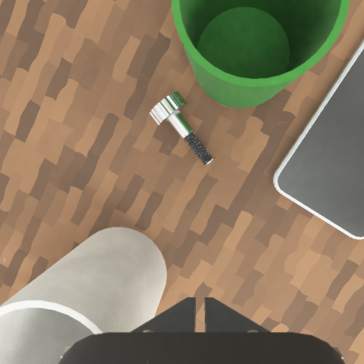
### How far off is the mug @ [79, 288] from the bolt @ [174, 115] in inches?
4.7

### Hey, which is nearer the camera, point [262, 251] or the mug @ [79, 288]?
mug @ [79, 288]

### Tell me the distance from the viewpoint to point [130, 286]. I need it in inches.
7.1

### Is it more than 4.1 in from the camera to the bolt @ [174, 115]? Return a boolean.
true

